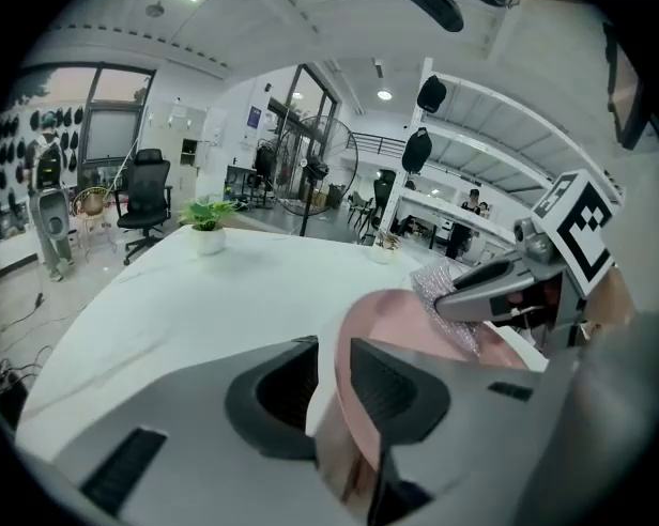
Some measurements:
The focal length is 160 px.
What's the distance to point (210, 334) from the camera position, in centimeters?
12.3 centimeters

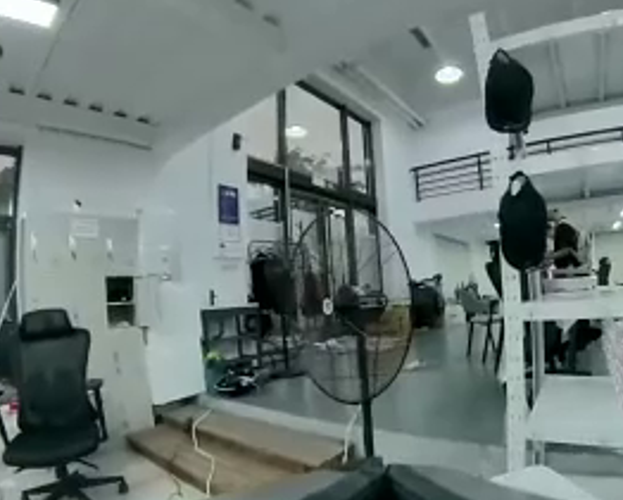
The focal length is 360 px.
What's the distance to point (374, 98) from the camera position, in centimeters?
637.8 centimeters

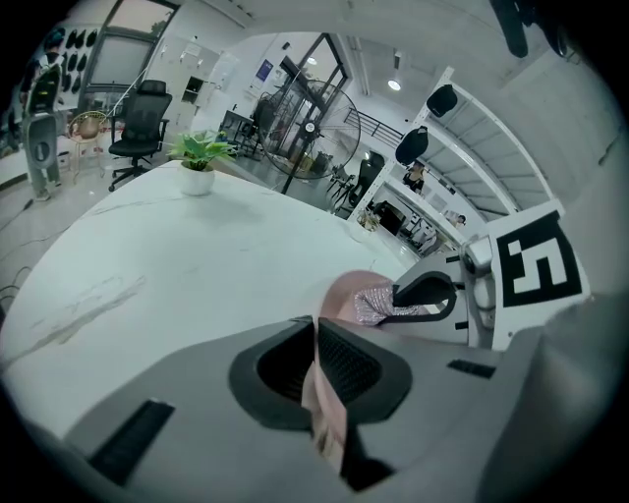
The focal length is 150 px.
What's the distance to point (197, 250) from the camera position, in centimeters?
13.3 centimeters

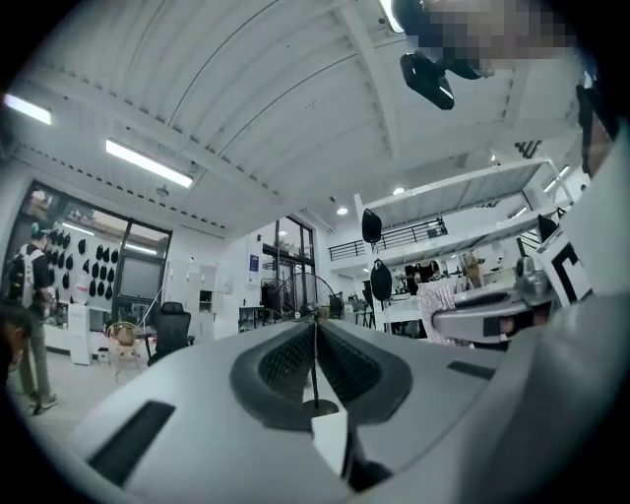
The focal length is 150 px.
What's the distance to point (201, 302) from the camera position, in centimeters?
223.3 centimeters

